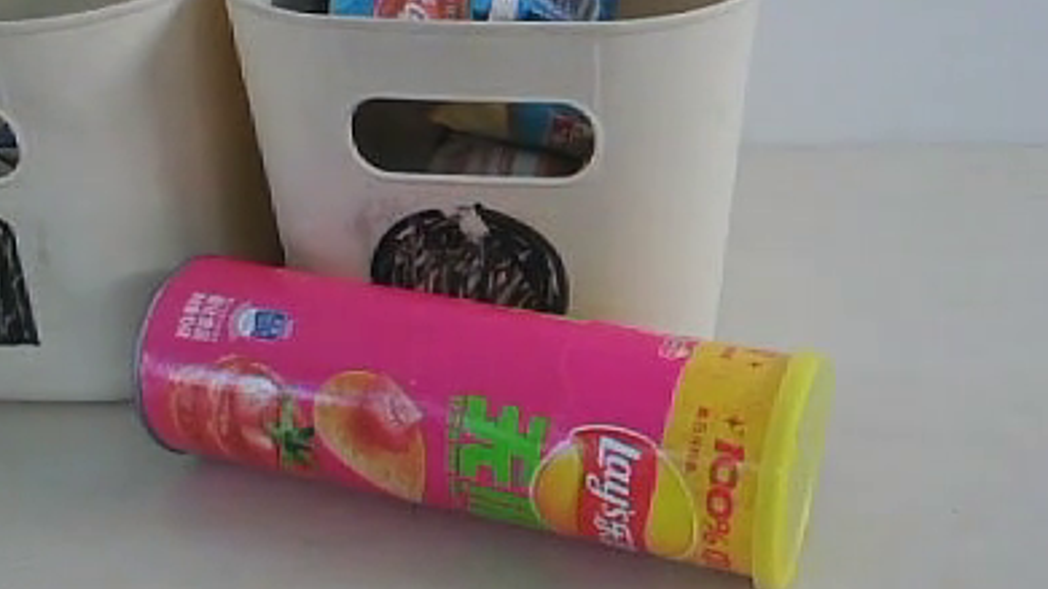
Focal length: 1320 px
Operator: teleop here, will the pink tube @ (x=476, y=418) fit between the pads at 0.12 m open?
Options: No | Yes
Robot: Yes
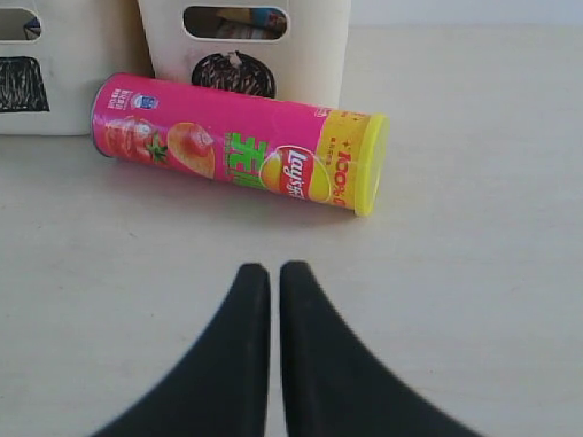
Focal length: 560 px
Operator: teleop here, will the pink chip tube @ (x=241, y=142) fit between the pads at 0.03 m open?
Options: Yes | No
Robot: No
